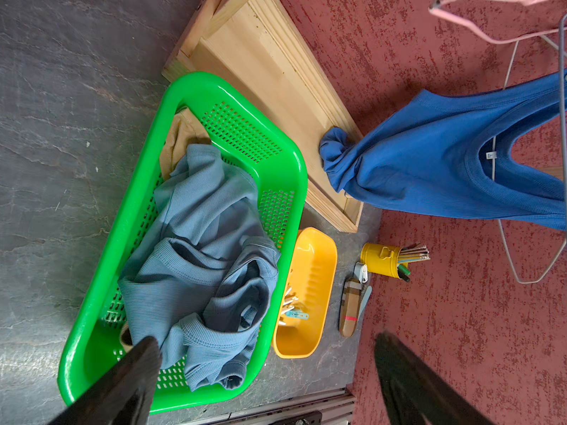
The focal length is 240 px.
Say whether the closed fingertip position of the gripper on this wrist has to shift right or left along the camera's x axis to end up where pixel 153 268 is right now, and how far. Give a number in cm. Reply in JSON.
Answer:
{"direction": "left", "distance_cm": 15.5}

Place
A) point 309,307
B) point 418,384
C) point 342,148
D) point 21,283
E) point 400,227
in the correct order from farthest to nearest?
point 400,227 → point 342,148 → point 309,307 → point 21,283 → point 418,384

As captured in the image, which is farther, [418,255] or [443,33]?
[418,255]

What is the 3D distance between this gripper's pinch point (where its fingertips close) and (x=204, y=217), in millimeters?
253

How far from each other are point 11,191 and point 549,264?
1.071m

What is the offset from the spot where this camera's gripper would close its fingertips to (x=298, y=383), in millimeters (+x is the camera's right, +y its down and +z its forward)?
(42, 353, 512)

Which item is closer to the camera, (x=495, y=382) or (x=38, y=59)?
(x=38, y=59)

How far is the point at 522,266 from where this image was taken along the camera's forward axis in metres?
0.692

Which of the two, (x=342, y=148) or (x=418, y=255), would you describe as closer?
(x=342, y=148)

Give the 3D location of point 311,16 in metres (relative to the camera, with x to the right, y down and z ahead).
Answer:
(0.053, -0.359, 0.468)

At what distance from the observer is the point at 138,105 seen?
0.316 m

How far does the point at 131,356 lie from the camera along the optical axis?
0.253 feet

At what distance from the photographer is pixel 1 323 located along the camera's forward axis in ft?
0.756

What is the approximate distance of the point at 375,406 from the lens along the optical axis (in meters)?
0.784

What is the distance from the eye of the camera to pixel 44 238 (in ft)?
0.825

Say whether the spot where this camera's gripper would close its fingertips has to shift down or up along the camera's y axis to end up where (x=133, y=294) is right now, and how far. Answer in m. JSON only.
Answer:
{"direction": "down", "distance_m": 0.041}

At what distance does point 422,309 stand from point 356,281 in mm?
241

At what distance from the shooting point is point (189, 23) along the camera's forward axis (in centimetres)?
33.9

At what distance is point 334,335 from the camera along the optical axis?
2.371ft

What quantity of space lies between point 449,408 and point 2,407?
40.7 centimetres

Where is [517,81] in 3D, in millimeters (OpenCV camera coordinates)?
(444, -235, 485)

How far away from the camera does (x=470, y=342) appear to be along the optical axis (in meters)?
0.702

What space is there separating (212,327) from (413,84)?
0.604 metres

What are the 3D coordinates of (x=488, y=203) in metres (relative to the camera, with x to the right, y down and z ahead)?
(0.352, -0.014, 0.437)

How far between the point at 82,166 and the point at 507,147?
627 mm

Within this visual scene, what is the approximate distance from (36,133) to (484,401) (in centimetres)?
103.0

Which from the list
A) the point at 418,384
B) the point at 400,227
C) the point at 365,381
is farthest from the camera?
the point at 400,227
